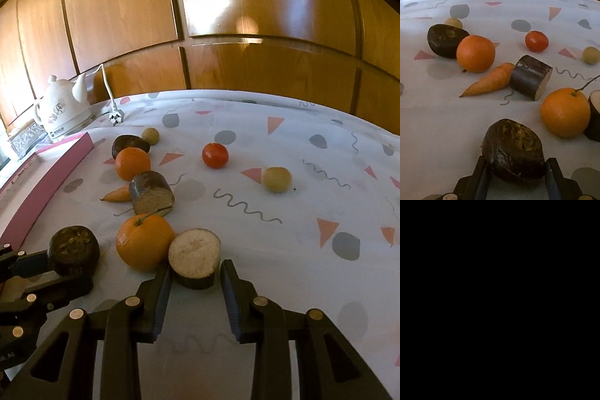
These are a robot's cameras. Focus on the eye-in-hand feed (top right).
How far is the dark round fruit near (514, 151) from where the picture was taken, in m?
about 0.104 meters

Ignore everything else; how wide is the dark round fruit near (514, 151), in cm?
about 4.0 centimeters

